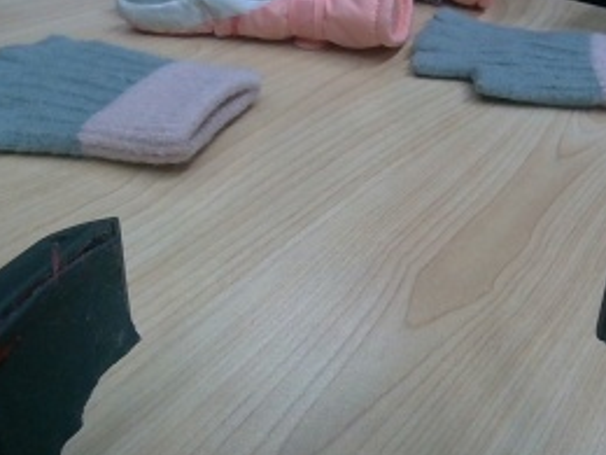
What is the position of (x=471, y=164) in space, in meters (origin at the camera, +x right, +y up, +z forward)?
(0.076, 0.028, 0.225)

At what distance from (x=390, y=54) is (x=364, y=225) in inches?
6.50

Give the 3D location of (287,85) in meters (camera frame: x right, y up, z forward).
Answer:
(-0.008, 0.080, 0.283)

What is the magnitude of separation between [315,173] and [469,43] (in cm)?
15.8

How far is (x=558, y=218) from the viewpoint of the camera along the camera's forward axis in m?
0.197

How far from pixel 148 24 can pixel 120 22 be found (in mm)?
41

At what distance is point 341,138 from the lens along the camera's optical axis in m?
0.241

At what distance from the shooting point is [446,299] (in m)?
0.165

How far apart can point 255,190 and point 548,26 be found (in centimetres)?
28.1

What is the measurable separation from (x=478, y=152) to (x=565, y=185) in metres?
0.040

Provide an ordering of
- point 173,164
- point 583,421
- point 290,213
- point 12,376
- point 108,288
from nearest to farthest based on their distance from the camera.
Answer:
point 12,376, point 108,288, point 583,421, point 290,213, point 173,164

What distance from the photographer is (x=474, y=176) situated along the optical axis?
21.8cm

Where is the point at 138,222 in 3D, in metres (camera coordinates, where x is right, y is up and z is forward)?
(-0.062, 0.002, 0.193)

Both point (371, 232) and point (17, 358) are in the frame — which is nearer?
point (17, 358)

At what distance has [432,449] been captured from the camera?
12.8 cm

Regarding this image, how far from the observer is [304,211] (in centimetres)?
19.9

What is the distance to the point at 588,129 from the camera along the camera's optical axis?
0.249 meters

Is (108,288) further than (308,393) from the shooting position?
No

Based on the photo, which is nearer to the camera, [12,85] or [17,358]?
[17,358]

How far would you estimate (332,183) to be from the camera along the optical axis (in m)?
0.214

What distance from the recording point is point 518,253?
0.597 feet

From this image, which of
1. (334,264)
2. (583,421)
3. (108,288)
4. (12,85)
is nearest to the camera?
(108,288)

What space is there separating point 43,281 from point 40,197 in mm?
153
